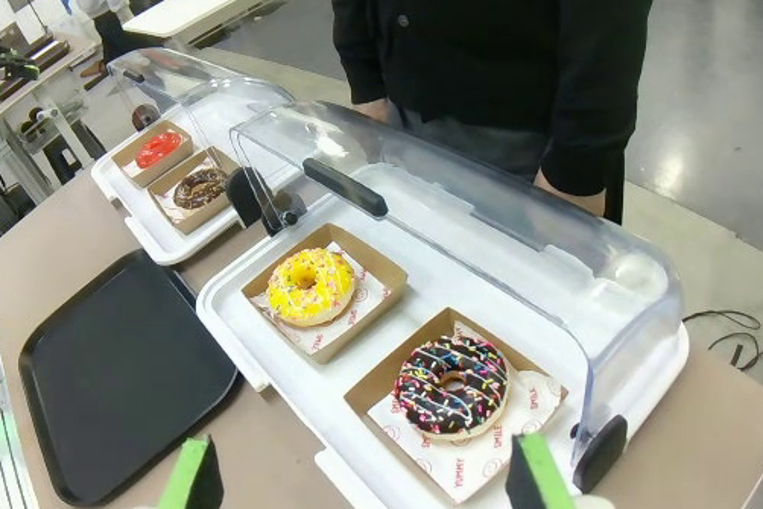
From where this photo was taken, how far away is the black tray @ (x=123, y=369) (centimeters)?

~66.7 centimeters

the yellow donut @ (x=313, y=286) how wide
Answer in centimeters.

~8.6 centimeters

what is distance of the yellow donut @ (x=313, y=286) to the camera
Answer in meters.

~0.562 meters

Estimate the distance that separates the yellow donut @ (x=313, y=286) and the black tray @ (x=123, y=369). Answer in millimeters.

~288 millimeters

